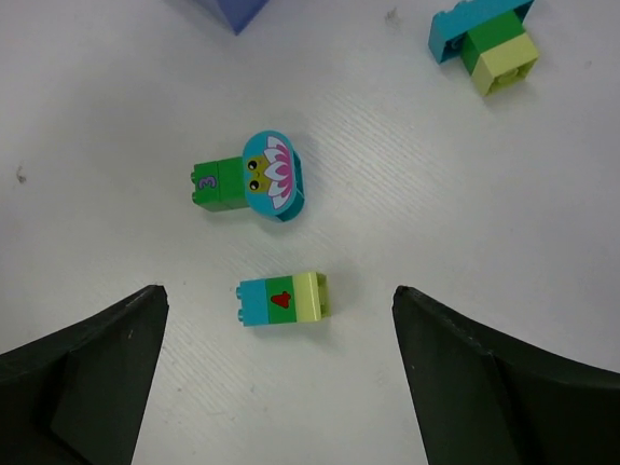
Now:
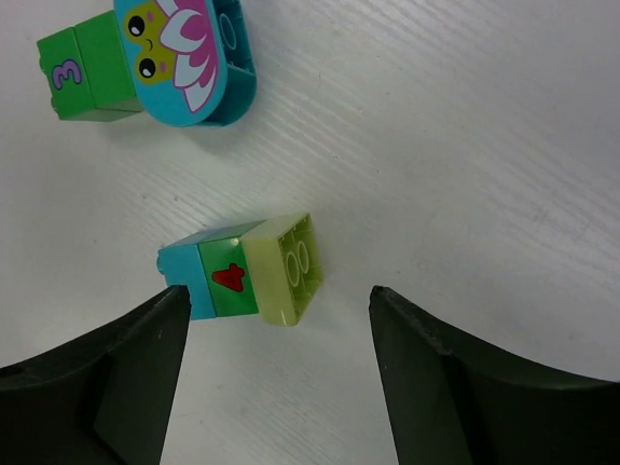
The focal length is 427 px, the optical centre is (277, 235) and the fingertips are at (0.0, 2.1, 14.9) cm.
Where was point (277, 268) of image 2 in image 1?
[313, 292]
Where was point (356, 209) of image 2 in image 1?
[353, 275]
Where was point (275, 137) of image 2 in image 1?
[311, 231]
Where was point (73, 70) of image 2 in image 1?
[212, 181]
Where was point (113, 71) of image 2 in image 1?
[234, 184]
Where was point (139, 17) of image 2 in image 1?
[255, 161]
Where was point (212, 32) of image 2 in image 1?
[292, 173]
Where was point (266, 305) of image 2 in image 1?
[302, 317]
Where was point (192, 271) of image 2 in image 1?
[259, 295]
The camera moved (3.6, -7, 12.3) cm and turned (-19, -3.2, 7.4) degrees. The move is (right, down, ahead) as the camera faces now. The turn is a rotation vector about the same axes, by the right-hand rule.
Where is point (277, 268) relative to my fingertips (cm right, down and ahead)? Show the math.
In image 1: (313, 292)
Lens distortion: small
Without the rotation = (313, 292) rotated by (19, 3.2, -7.4) degrees = (336, 142)
Parallax in y = 142 - 268 = -126 px
Pixels from centre = 142 - 235 = -93 px
Depth = (focal length * move down - pixels from centre * move ahead) / parallax = (427 * (-7) - (-93) * 12.3) / (-126) = (-2989 - (-1143.9)) / (-126) = -1845.1 / (-126) = 14.6 cm
Right of the camera = (x - centre x) * depth / focal length = (277 - 277) * 14.6 / 427 = 0.0 cm
Down from the camera = (y - centre y) * depth / focal length = (268 - 235) * 14.6 / 427 = 1.1 cm
From the fingertips = (right, down, depth) - fingertips = (0.0, 1.1, 14.6) - (0.0, 2.1, 14.9) = (0.0, -1.0, -0.3) cm
Is that point where the fingertips would close? maybe
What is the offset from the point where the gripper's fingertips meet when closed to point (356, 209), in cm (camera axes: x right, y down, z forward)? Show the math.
In image 1: (353, 275)
Lens distortion: small
Without the rotation = (353, 275) rotated by (19, 3.2, -7.4) degrees = (376, 119)
Parallax in y = 119 - 209 = -90 px
Pixels from centre = 119 - 235 = -116 px
Depth = (focal length * move down - pixels from centre * move ahead) / parallax = (427 * (-7) - (-116) * 12.3) / (-90) = (-2989 - (-1426.8)) / (-90) = -1562.2 / (-90) = 17.4 cm
Right of the camera = (x - centre x) * depth / focal length = (356 - 277) * 17.4 / 427 = 3.2 cm
Down from the camera = (y - centre y) * depth / focal length = (209 - 235) * 17.4 / 427 = -1.1 cm
From the fingertips = (right, down, depth) - fingertips = (3.2, -1.1, 17.4) - (0.0, 2.1, 14.9) = (3.2, -3.2, 2.5) cm
Is that point where the fingertips would close? no
